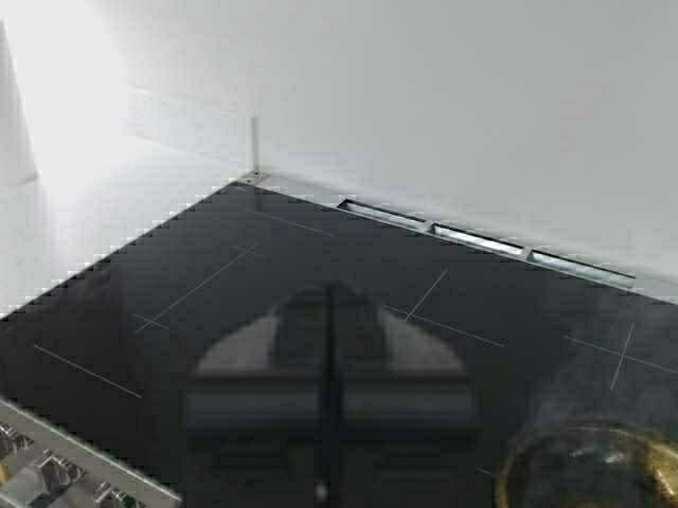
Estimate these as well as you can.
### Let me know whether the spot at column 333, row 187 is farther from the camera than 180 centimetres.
No

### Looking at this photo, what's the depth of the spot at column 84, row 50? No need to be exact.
Roughly 107 centimetres

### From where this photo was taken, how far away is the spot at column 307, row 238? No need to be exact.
Roughly 89 centimetres

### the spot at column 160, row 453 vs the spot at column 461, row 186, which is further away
The spot at column 461, row 186

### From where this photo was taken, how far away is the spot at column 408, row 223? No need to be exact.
Roughly 92 centimetres

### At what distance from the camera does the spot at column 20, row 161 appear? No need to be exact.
Roughly 101 centimetres

